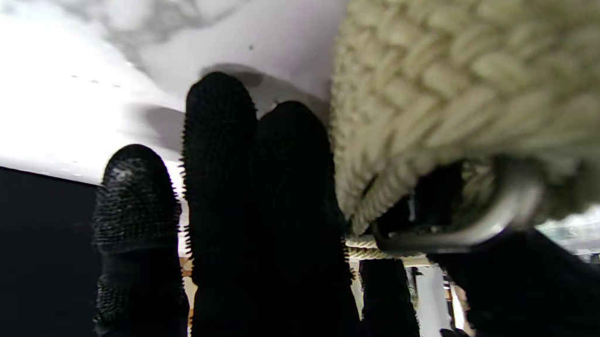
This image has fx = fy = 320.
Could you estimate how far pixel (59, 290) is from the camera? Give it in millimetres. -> roughly 134 mm
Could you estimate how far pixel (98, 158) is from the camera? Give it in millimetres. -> roughly 124 mm
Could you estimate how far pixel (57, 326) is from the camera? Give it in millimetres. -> roughly 130 mm
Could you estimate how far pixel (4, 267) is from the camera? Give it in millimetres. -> roughly 123 mm
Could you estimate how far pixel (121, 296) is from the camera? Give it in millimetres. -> roughly 90 mm
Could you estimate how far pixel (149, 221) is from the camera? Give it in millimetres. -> roughly 90 mm
